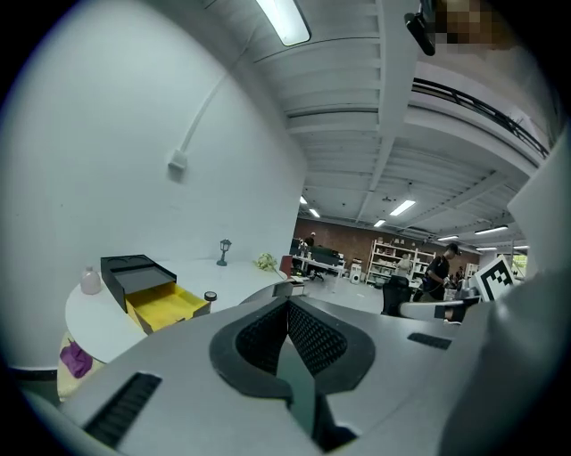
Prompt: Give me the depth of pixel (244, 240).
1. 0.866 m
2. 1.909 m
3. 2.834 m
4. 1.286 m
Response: 4.

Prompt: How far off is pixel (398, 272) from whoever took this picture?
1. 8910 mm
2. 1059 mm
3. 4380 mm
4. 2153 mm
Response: 3.

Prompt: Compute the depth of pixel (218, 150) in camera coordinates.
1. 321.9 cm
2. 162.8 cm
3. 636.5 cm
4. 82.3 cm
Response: 4.

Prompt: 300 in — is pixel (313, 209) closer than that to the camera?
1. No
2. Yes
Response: 2.

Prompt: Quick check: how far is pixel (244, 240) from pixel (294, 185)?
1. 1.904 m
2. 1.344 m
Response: 2.

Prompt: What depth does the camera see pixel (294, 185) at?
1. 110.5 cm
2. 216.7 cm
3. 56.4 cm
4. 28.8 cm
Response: 2.

